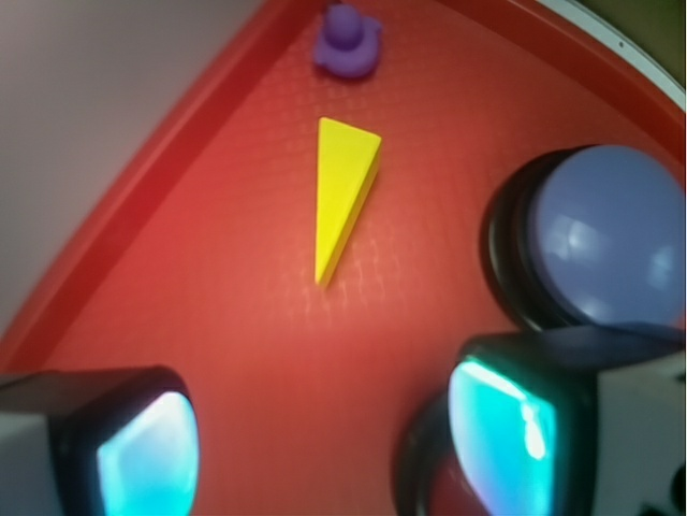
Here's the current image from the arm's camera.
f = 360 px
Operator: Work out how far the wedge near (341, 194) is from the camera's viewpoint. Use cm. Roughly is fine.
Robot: approximately 14 centimeters
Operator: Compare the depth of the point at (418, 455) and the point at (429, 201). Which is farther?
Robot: the point at (429, 201)
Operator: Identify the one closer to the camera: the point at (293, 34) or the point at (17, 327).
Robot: the point at (17, 327)
